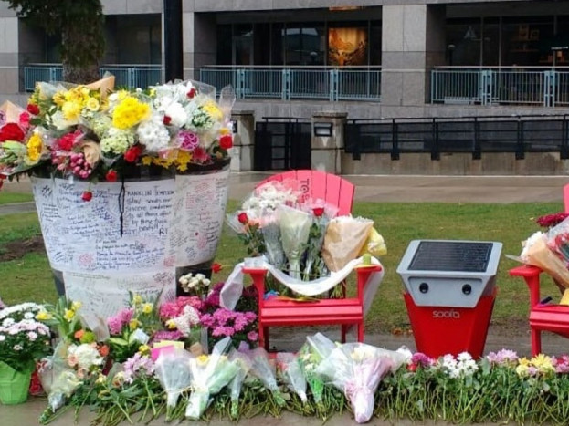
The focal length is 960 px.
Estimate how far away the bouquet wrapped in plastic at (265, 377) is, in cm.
550.6
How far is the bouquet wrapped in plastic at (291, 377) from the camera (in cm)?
540.6
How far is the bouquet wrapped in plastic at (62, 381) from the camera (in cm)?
548.0
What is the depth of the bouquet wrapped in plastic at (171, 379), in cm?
536.7
